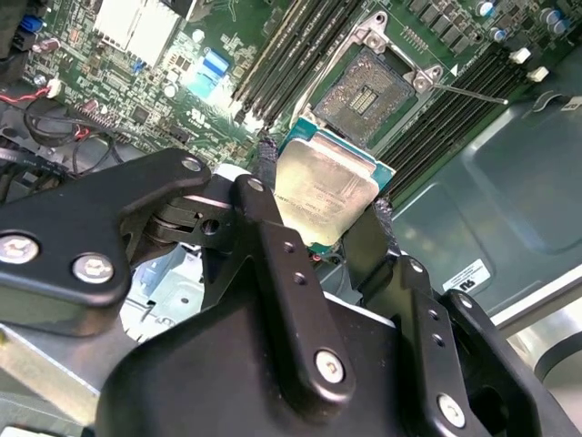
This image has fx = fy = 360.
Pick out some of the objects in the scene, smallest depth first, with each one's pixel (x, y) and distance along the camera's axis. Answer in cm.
- black memory slot: [300, 14]; 23.7 cm
- black memory slot: [325, 33]; 24.3 cm
- black memory slot: [301, 45]; 24.8 cm
- black memory slot: [278, 55]; 25.2 cm
- green motherboard: [217, 79]; 26.3 cm
- black memory slot: [294, 86]; 26.3 cm
- metal cpu socket: [368, 91]; 26.4 cm

